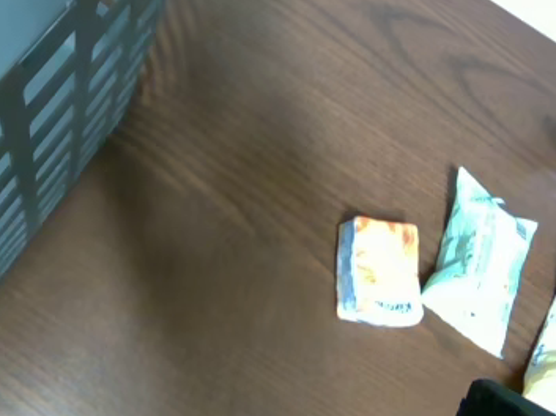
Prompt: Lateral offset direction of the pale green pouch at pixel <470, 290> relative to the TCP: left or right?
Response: right

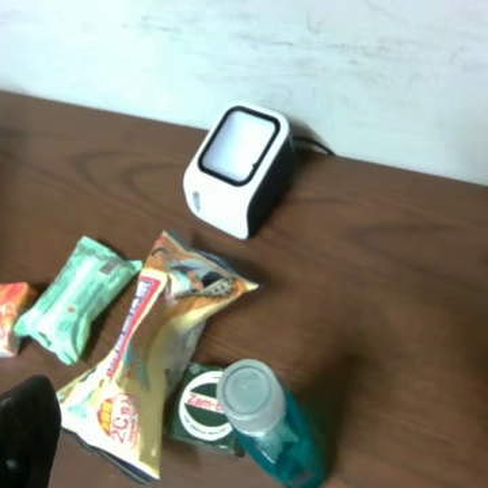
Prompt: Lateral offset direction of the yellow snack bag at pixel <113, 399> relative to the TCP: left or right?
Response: left

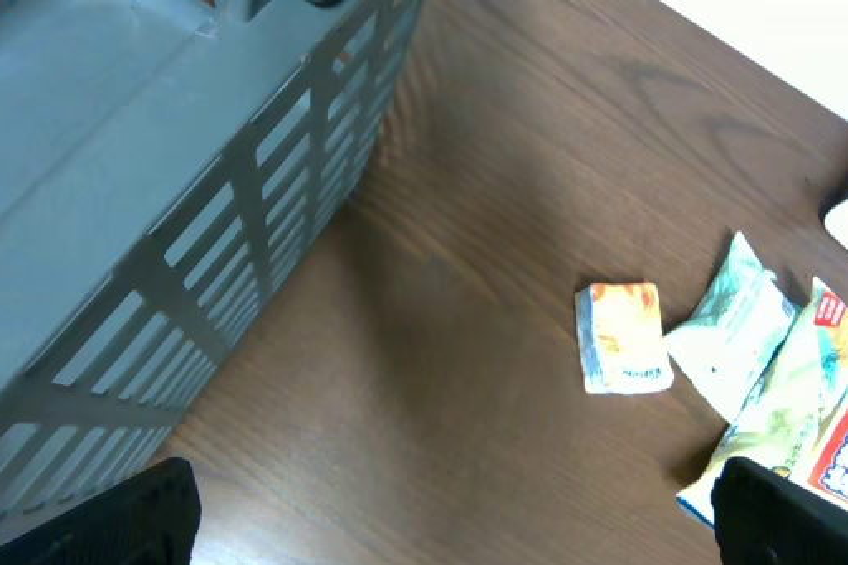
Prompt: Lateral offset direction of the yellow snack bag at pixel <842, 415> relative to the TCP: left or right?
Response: right

